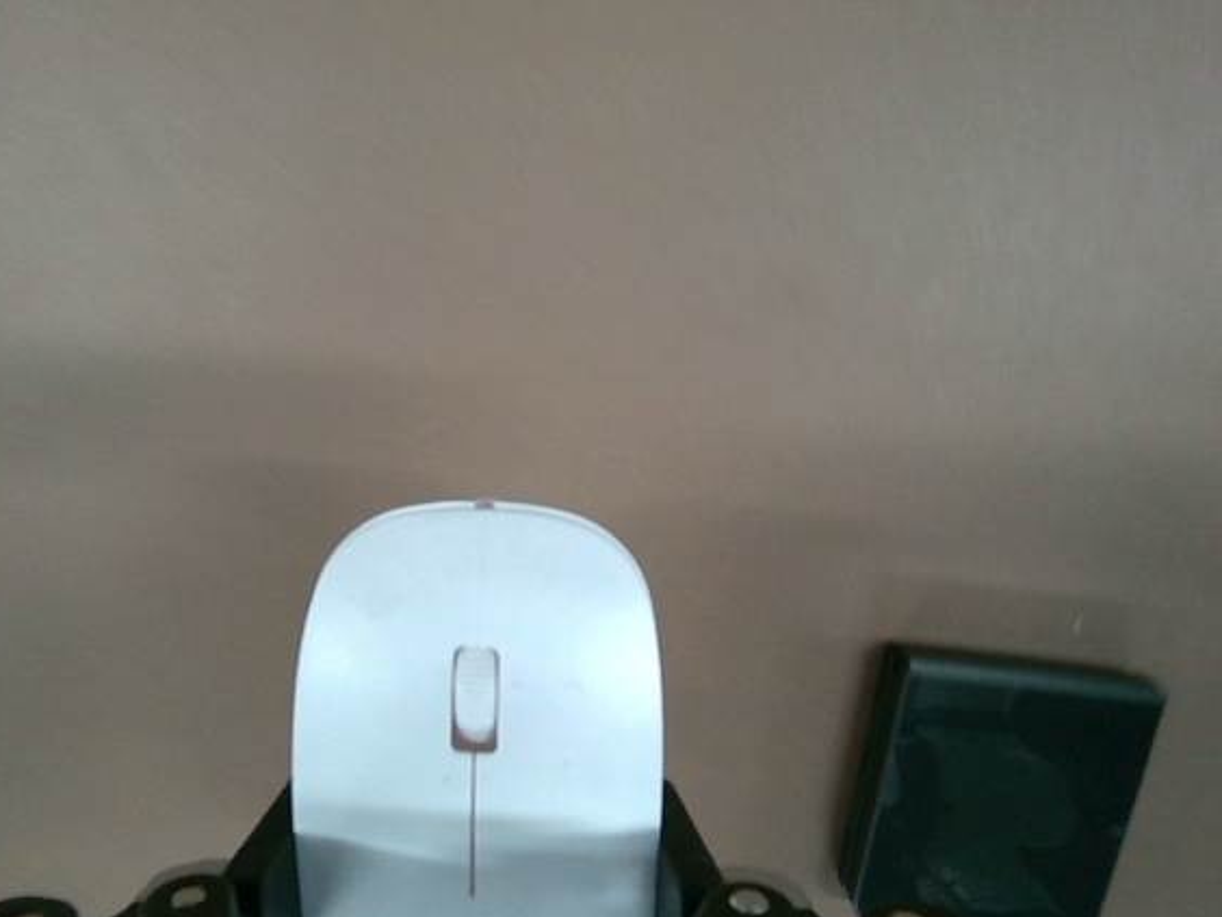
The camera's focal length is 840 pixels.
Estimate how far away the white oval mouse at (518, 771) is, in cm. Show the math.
Actual size ≈ 5.6 cm
Endpoints: (293, 771), (661, 771)
Apparent size = 661 - 293 = 368 px
Depth = focal length · actual size / apparent size = 840 · 5.6 / 368 = 12.8 cm
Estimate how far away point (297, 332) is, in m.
0.23
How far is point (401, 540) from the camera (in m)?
0.13
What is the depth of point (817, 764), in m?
0.25
